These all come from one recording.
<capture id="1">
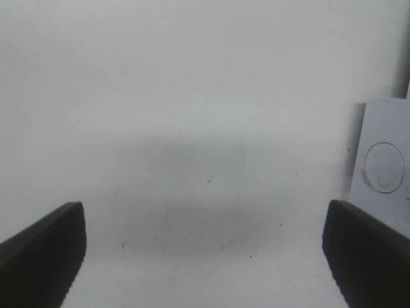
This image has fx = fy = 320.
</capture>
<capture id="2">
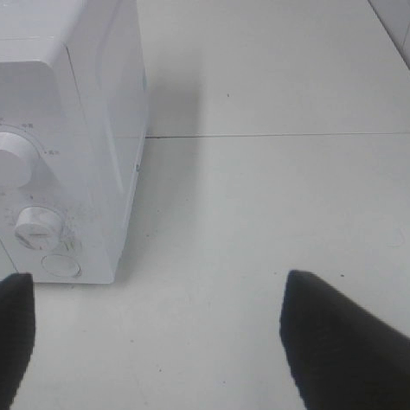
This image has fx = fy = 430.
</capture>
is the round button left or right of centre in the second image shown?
left

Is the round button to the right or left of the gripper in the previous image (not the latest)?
right

